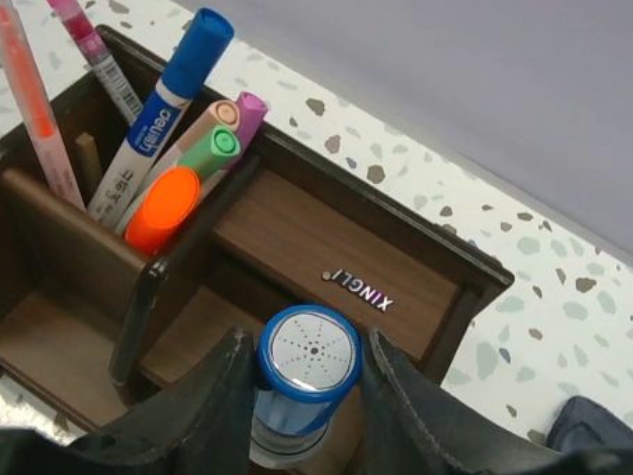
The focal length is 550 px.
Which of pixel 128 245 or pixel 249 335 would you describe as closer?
pixel 249 335

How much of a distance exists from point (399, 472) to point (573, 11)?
0.360m

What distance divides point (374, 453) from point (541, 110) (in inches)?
14.25

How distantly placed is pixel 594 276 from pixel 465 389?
0.511ft

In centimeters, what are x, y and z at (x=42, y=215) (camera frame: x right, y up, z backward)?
(-10.3, 0.8, -20.4)

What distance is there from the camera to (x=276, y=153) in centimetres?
22.4

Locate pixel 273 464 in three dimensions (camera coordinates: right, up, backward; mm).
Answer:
(-14, -73, -172)

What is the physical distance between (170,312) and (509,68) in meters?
0.311

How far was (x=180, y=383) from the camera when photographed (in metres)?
0.102

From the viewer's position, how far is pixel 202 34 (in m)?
0.197

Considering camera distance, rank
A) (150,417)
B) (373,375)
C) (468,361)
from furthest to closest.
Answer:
1. (468,361)
2. (373,375)
3. (150,417)

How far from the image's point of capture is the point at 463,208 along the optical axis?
424mm

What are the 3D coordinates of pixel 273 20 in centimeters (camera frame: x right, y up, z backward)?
(-3.7, 18.5, -48.2)

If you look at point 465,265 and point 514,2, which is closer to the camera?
point 465,265

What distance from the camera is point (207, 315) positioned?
23.2 centimetres

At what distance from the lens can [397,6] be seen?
41.5 centimetres

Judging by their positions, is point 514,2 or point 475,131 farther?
point 475,131

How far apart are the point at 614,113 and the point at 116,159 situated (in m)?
0.334

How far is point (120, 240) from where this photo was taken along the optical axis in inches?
7.84

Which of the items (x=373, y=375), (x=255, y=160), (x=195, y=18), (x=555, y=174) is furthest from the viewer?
(x=555, y=174)

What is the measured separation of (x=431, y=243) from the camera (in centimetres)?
21.5

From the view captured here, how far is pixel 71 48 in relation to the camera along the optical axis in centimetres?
42.6

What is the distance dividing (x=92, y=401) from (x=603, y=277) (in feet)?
1.208
